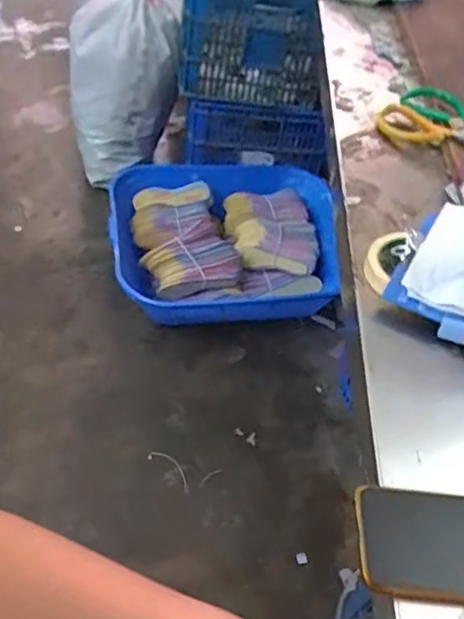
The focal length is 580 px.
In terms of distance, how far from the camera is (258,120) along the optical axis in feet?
5.444

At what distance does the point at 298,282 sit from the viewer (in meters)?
1.528

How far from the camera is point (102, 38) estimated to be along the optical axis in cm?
159.5

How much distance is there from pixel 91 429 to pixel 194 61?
37.14 inches

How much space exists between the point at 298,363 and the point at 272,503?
0.388m

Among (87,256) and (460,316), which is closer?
(460,316)

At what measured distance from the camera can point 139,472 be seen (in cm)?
118.5

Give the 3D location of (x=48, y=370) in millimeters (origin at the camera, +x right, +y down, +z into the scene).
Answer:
(-465, 155, 1429)

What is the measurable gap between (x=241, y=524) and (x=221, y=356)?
0.445m

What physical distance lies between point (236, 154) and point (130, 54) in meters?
0.389

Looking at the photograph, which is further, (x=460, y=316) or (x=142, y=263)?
(x=142, y=263)

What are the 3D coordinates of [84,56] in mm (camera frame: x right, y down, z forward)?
(-389, -651, 1583)

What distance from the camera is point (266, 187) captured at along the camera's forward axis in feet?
5.500

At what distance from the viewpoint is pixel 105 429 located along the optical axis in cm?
125.0

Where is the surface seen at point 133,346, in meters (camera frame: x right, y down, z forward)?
(-0.247, 0.096, 1.439)

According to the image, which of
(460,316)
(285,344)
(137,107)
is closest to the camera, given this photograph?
(460,316)

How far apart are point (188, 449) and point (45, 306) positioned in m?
0.541

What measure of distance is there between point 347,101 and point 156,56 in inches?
36.55

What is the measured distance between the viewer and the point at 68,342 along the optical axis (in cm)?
143.3

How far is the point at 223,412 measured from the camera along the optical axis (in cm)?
126.9

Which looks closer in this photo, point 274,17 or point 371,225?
point 371,225

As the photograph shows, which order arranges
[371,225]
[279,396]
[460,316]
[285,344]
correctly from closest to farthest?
[460,316] → [371,225] → [279,396] → [285,344]

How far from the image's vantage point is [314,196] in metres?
1.610
